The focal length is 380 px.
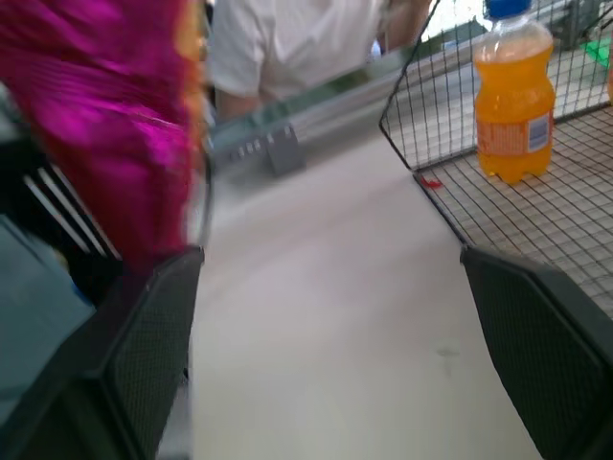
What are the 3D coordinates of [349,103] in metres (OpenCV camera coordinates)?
(0.065, -0.169, 0.507)

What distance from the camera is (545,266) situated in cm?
7.5

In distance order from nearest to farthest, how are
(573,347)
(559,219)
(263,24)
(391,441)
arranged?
1. (573,347)
2. (391,441)
3. (559,219)
4. (263,24)

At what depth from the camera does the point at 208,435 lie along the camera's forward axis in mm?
260

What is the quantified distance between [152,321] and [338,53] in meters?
0.86

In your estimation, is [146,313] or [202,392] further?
[202,392]

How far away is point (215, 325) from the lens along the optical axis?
343mm

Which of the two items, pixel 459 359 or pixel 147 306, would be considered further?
pixel 459 359

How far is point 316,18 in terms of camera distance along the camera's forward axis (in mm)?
763

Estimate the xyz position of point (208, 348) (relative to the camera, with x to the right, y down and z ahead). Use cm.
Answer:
(-7.9, 10.1, 32.3)

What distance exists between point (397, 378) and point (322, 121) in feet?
1.18

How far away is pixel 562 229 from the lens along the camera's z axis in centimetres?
30.1

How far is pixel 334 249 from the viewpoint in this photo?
1.217 feet

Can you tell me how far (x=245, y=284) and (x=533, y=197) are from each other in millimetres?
279

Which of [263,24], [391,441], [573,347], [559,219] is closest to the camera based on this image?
[573,347]

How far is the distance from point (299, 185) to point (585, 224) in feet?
1.00

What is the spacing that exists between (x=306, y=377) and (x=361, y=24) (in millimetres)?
782

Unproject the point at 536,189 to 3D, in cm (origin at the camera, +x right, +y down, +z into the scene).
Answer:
(21.8, -3.8, 34.5)

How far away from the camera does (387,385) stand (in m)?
0.25

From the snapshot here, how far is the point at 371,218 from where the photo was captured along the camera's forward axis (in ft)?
1.28

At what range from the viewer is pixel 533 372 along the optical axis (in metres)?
0.07

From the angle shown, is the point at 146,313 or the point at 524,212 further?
the point at 524,212

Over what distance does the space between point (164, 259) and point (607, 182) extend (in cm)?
38.3
